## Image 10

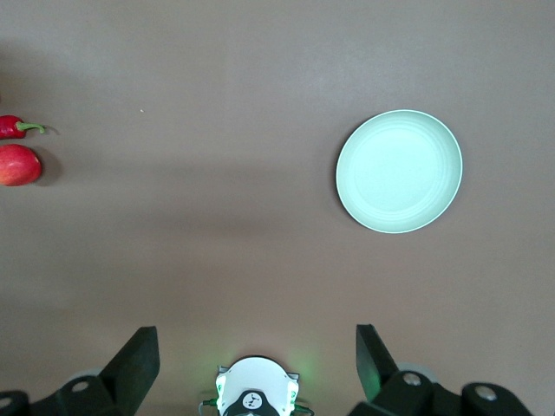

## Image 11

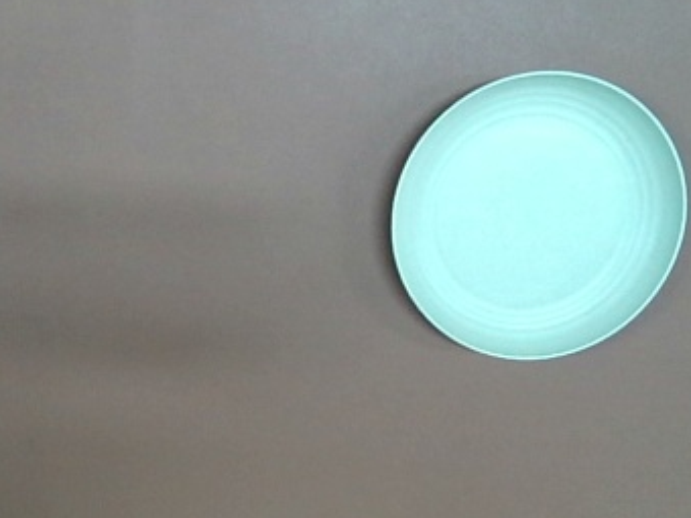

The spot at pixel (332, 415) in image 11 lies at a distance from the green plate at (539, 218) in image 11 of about 23.5 centimeters.
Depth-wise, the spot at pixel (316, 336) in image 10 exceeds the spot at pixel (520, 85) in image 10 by 15.5 centimeters.
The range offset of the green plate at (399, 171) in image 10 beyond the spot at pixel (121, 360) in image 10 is 49.9 centimeters.
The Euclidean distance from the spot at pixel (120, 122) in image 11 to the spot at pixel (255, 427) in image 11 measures 28.0 centimeters.
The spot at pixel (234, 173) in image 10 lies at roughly 64.1 centimeters from the camera.
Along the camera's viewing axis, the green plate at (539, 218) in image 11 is 64.3 centimeters out.
